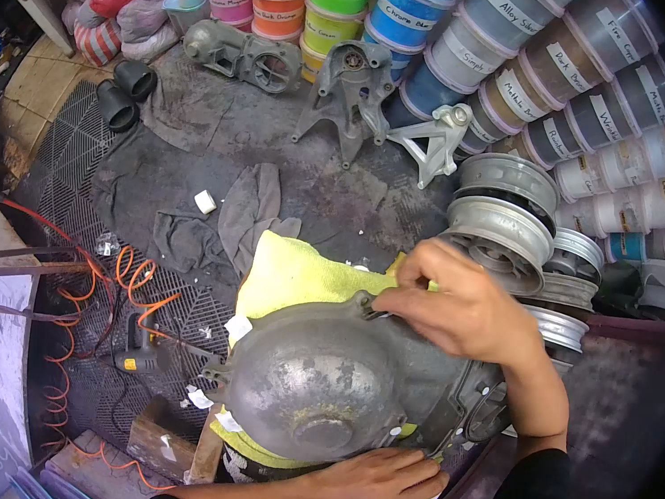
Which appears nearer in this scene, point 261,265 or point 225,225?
point 261,265

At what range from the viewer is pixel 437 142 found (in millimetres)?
667

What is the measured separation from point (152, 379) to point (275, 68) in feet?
3.316

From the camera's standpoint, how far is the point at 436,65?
1.617ft

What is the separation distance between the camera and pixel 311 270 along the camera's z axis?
250mm

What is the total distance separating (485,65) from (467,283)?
0.525m

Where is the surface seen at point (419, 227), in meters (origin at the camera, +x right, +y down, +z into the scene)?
(0.270, -0.067, 0.816)

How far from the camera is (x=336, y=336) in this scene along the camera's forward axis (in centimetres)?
20.5

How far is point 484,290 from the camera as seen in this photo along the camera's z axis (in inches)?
6.69

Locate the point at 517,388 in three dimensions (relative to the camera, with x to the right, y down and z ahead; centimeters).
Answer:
(19.2, 14.0, 20.3)

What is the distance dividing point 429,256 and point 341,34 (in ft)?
2.133

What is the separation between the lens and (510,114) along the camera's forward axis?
1.647ft

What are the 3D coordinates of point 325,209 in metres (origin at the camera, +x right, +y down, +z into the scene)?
(-0.020, -0.114, 0.768)

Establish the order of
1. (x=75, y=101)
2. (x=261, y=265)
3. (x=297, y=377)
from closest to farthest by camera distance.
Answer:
(x=297, y=377) → (x=261, y=265) → (x=75, y=101)

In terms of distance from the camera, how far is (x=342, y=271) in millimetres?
278

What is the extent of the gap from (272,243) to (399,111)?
0.720 meters

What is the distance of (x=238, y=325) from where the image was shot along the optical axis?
21.7 cm

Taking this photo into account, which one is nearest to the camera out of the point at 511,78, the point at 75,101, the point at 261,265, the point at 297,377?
the point at 297,377

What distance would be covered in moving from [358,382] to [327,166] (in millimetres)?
676

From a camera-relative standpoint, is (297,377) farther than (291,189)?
No

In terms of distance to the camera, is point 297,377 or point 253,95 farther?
point 253,95

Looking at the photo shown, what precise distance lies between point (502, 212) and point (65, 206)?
130.5 cm

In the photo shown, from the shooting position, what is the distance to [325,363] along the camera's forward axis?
0.188 m
